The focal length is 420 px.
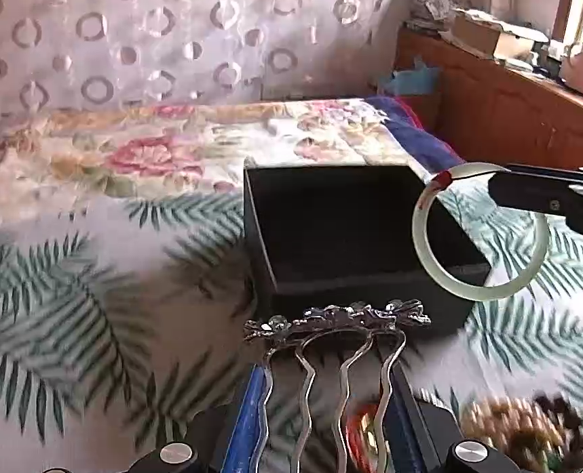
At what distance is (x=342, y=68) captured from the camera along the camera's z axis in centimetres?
209.8

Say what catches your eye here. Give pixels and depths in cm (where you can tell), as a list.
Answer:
- pale green jade bangle (481,232)
- open black box (359,242): 32.0 cm
- silver hair comb (338,321): 13.5 cm
- bed (67,283): 26.5 cm
- cluttered wooden cabinet (529,114): 138.7 cm

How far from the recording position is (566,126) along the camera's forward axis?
123.1cm

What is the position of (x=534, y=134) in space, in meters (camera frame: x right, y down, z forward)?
(0.923, -0.413, 1.382)

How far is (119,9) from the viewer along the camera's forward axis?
1601 mm

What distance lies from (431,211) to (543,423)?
0.16 m

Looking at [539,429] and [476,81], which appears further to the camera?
[476,81]

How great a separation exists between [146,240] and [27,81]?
1.91 meters

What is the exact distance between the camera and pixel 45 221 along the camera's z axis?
32.3 cm

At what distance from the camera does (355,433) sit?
18.3 cm

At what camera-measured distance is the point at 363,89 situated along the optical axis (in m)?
2.20

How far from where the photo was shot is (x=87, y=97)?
178.5 centimetres

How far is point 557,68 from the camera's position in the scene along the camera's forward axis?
1.50m

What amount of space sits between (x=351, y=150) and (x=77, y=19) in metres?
1.45

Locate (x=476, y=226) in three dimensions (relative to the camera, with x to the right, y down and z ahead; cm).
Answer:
(16.9, -1.1, 35.6)

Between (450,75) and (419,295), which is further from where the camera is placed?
(450,75)

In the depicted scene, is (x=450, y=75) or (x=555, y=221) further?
(x=450, y=75)

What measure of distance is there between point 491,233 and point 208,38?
1.86m
